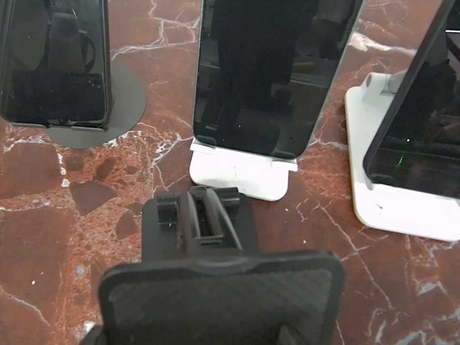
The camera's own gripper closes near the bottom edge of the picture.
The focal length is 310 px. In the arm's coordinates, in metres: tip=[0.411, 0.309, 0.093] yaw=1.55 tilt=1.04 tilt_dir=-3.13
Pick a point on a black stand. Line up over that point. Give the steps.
Black stand: pixel (128, 93)
Going straight down, the gripper lands at: (192, 341)
Offset right in the picture ≈ -0.058 m
Offset up in the picture ≈ 0.175 m
Picture right, in the arm's axes = (cos(yaw), sin(yaw)) = (cos(1.55), sin(1.55)) = (0.021, 1.000)
Picture up, in the arm's axes = (-sin(yaw), cos(yaw)) = (-1.000, 0.021)
Move = offset right · picture right + offset up · picture up = -0.058 · (0.021, 1.000) + 0.175 · (-1.000, 0.021) = (-0.176, -0.054) m
New position = tip + move = (0.411, 0.309) + (-0.176, -0.054) = (0.235, 0.255) m
Length of the move = √((-0.176)² + (-0.054)²) = 0.184 m
Lined up to begin with (within 0.02 m)? 0.184 ≥ 0.02, so no
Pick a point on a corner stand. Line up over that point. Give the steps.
Corner stand: pixel (393, 209)
Going straight down, the gripper lands at: (192, 341)
Offset right in the picture ≈ 0.123 m
Offset up in the picture ≈ 0.078 m
Picture right, in the arm's axes = (cos(yaw), sin(yaw)) = (cos(1.55), sin(1.55)) = (0.021, 1.000)
Picture up, in the arm's axes = (-sin(yaw), cos(yaw)) = (-1.000, 0.021)
Move = offset right · picture right + offset up · picture up = 0.123 · (0.021, 1.000) + 0.078 · (-1.000, 0.021) = (-0.075, 0.125) m
New position = tip + move = (0.411, 0.309) + (-0.075, 0.125) = (0.336, 0.434) m
Length of the move = √((-0.075)² + 0.125²) = 0.146 m
Lined up to begin with (within 0.02 m)? 0.146 ≥ 0.02, so no
